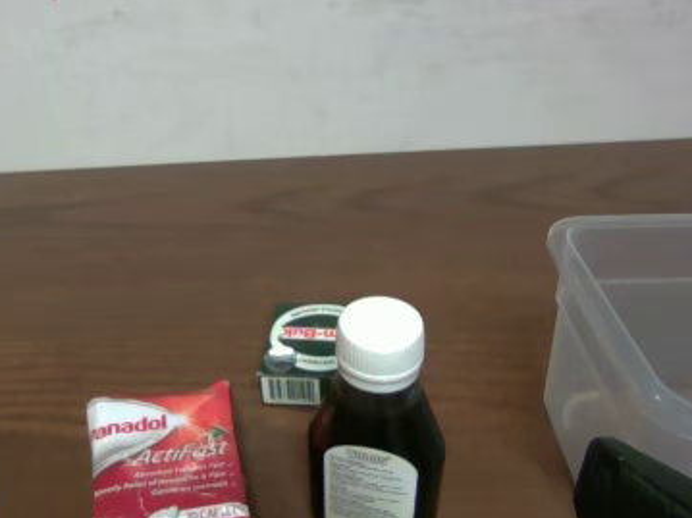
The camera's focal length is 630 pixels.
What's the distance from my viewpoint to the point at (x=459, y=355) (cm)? 37.3 cm
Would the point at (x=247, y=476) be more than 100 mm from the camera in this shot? yes
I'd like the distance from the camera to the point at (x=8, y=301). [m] 0.411 m
